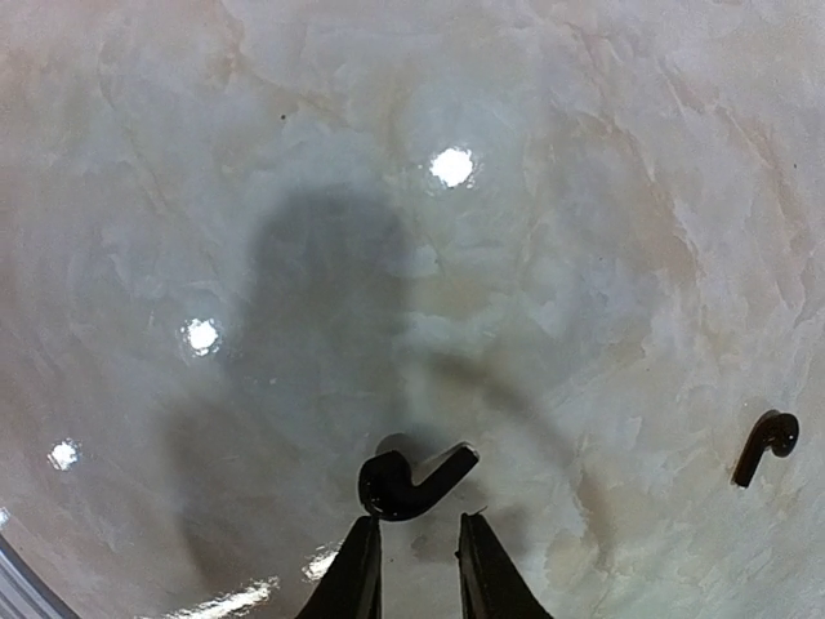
Tell me how much farther the gripper must advance to line up with the black earbud at (775, 431). Answer in millimetres. Just the number.
20
Horizontal and vertical move so the jaws point at the black earbud at (775, 431) in millimetres? Just the number. Use signs: + is right and down.
[123, -2]
